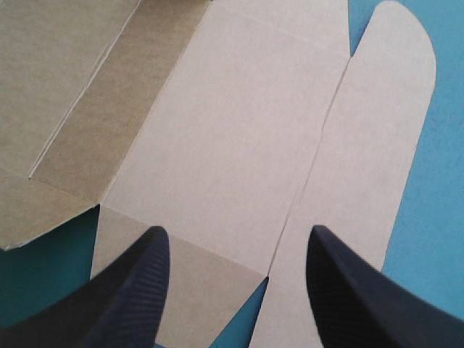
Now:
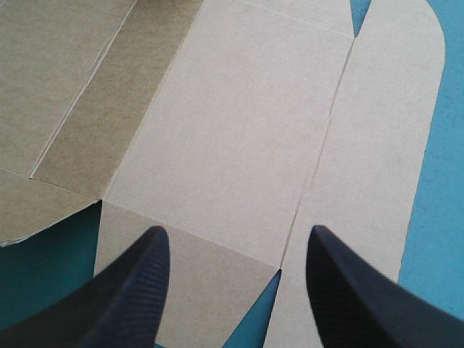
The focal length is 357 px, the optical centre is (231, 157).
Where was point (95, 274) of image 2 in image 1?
[92, 275]
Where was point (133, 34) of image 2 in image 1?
[135, 39]
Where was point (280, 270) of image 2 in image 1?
[267, 277]
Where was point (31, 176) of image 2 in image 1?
[30, 176]
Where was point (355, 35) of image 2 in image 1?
[351, 55]
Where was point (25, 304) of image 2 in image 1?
[22, 303]
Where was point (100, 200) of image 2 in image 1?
[98, 204]
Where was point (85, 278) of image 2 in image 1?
[81, 279]
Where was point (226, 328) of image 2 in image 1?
[215, 331]
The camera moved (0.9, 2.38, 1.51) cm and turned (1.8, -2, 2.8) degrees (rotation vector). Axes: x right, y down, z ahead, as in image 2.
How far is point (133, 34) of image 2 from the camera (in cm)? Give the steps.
Match in image 1: (135, 39)
Lens distortion: small
Corrected for the turn = (135, 39) rotated by (-1.8, 2, -2.8) degrees = (144, 57)
Disparity in y = 57 − 34 = 23 px
Pixels from centre = 57 − 157 = -100 px
Depth = (focal length × move down − pixels from centre × move ahead) / disparity = (357 × 2.38 − (-100) × 1.51) / 23 = (849.66 − (-151)) / 23 = 1000.66 / 23 = 43.5 cm
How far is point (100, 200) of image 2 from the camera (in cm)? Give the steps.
Match in image 1: (98, 204)
Lens distortion: small
Corrected for the turn = (98, 204) rotated by (-1.8, 2, -2.8) degrees = (114, 221)
Disparity in y = 221 − 200 = 21 px
Pixels from centre = 221 − 157 = 64 px
Depth = (focal length × move down − pixels from centre × move ahead) / disparity = (357 × 2.38 − 64 × 1.51) / 21 = (849.66 − 96.64) / 21 = 753.02 / 21 = 35.9 cm
